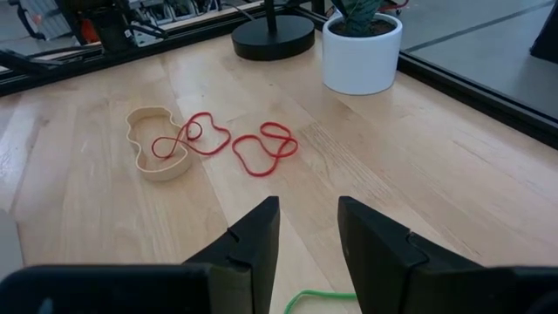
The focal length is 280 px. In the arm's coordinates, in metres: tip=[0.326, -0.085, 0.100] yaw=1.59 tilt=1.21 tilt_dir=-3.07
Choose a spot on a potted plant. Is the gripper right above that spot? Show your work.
Potted plant: pixel (361, 39)
Spot straight below the gripper: below the image
Gap right in the image ≈ 0.077 m
Gap up in the image ≈ 0.261 m
Image right, in the arm's axes = (cos(yaw), sin(yaw)) = (cos(1.59), sin(1.59)) = (-0.019, 1.000)
Image up, in the arm's axes = (-sin(yaw), cos(yaw)) = (-1.000, -0.019)
Move = gap right × image right + gap up × image up = 0.077 × (-0.019, 1.000) + 0.261 × (-1.000, -0.019) = (-0.262, 0.072) m
New position = tip + move = (0.326, -0.085) + (-0.262, 0.072) = (0.064, -0.013) m
Distance to move = √((-0.262)² + 0.072²) = 0.272 m
Lined up (within 0.02 m)? 0.272 ≥ 0.02, so no
